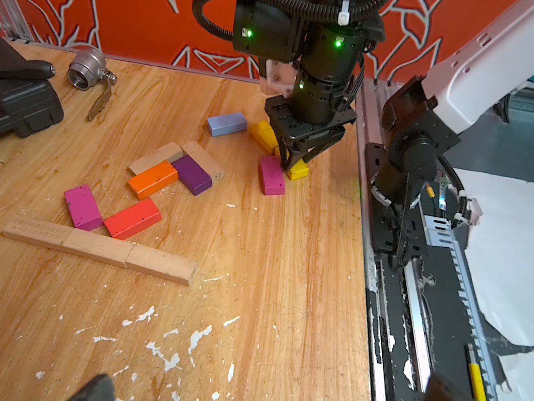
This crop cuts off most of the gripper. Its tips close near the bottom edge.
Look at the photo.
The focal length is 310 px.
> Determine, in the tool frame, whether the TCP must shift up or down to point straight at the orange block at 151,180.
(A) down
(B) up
(A)
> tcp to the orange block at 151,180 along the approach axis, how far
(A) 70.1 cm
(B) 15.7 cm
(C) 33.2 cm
(C)
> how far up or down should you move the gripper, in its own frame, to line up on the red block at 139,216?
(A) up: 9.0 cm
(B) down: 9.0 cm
(B)
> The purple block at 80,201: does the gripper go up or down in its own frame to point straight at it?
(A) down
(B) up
(A)
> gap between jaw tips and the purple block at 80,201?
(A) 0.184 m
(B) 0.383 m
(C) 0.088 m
(B)
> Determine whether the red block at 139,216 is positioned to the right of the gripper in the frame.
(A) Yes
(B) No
(B)
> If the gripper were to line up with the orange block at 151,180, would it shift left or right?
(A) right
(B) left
(B)
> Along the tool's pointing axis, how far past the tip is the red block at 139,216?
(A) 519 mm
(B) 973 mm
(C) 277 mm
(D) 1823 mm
(C)
